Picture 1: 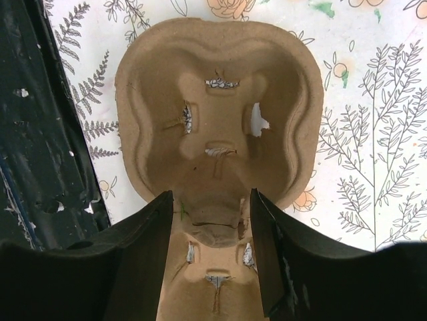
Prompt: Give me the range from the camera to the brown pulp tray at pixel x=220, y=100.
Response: 6.7 inches

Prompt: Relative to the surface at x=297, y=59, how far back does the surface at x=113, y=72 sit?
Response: 2.0 inches

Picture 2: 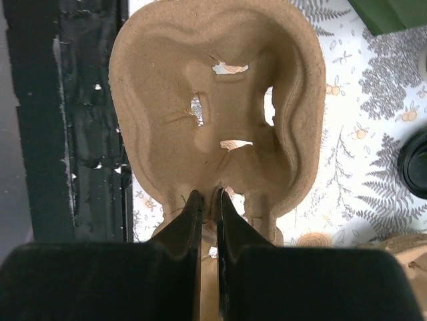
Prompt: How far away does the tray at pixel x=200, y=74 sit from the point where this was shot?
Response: 5.6 inches

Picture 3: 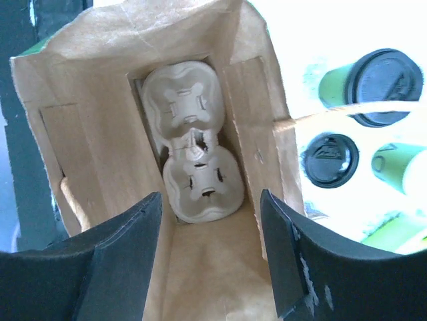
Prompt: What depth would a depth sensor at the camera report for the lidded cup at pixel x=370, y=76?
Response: 11.4 inches

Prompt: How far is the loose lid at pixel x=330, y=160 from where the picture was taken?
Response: 16.9 inches

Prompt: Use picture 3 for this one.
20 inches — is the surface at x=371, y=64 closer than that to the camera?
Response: yes

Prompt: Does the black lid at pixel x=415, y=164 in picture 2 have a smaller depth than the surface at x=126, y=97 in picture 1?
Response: no

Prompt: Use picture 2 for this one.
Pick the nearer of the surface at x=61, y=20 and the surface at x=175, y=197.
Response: the surface at x=175, y=197

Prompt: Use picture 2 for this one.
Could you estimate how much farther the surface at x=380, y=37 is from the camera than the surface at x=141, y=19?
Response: 6.6 inches

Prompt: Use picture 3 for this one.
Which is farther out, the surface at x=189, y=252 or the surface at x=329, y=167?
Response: the surface at x=329, y=167

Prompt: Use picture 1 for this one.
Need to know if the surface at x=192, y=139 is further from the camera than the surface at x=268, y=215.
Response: yes

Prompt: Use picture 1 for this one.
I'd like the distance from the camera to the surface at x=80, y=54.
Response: 6.7 inches

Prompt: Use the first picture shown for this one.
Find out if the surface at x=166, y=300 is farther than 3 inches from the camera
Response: yes

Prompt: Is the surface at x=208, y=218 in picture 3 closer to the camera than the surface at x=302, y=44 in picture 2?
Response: no

